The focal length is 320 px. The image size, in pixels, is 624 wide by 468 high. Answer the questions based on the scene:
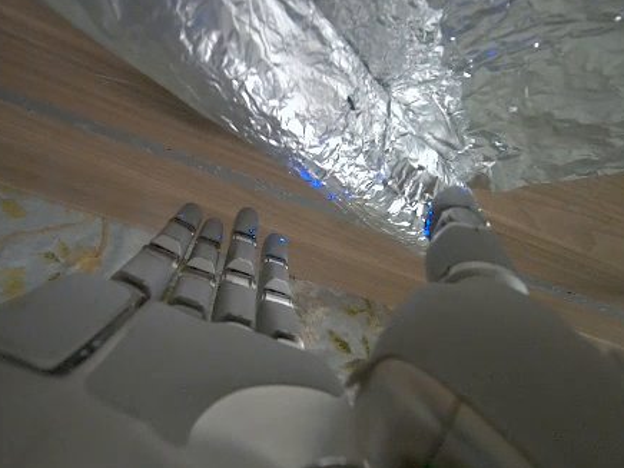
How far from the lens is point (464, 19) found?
5.60 inches

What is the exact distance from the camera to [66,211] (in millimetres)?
436

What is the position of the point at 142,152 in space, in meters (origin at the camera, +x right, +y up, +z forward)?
(-0.155, 0.069, 0.272)

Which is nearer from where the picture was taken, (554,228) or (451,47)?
(451,47)

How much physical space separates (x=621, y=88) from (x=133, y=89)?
0.249 meters

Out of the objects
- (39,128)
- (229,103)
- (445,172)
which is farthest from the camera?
(39,128)

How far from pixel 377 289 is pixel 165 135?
1.306ft

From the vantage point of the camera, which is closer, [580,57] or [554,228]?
[580,57]

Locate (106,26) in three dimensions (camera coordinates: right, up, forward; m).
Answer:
(-0.071, 0.066, 0.103)

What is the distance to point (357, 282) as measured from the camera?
519mm

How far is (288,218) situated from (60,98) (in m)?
0.223

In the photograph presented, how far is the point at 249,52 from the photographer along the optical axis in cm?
12.0

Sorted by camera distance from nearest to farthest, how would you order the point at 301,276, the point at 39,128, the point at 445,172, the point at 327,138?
the point at 327,138 < the point at 445,172 < the point at 39,128 < the point at 301,276

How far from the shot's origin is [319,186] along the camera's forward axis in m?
0.173

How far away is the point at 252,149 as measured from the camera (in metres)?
0.245

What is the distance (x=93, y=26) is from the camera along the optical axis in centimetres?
10.3

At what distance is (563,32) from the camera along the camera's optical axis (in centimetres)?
13.9

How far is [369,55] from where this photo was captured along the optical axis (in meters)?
0.164

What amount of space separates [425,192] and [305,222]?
0.171 meters

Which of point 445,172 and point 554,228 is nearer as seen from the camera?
point 445,172

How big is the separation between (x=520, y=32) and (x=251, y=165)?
181 millimetres

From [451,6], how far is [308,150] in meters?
0.073

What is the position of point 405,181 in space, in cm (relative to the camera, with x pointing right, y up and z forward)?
(4.8, 2.6, 18.4)
